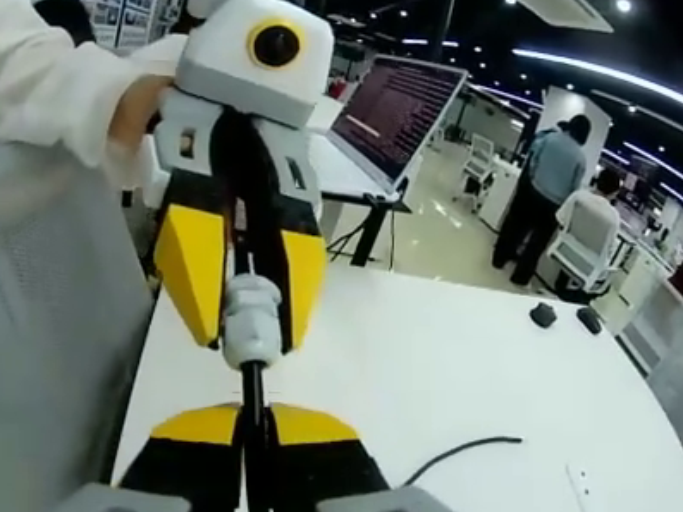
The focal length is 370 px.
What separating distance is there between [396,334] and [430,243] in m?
2.618

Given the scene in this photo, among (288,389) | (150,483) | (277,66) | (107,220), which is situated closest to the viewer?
(150,483)

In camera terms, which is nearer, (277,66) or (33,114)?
(277,66)

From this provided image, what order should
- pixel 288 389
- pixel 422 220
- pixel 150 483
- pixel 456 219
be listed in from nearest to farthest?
1. pixel 150 483
2. pixel 288 389
3. pixel 422 220
4. pixel 456 219

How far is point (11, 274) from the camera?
180 mm

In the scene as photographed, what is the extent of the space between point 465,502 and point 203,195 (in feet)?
1.308

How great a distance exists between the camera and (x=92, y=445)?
0.760 ft

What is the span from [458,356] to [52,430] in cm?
53.3

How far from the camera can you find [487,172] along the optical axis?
13.017 ft

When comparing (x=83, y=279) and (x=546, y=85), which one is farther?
(x=546, y=85)

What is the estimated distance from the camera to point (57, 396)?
0.208 m

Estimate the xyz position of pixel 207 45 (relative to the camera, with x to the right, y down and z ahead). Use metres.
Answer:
(-0.061, -0.104, 0.147)

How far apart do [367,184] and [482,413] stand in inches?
15.69

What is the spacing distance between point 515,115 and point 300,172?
6.160 meters

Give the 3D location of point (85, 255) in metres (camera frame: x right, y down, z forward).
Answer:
(-0.236, 0.001, 0.277)

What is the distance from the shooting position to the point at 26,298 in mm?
193

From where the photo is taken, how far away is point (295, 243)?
0.141 meters

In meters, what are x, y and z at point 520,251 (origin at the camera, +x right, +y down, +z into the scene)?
(1.717, -0.027, 3.153)

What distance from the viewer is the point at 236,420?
9.6 centimetres

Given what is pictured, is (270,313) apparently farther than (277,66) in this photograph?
No

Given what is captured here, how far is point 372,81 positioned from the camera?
0.731 m

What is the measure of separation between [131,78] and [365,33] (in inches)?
204.22

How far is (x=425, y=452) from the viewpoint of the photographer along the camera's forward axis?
362mm
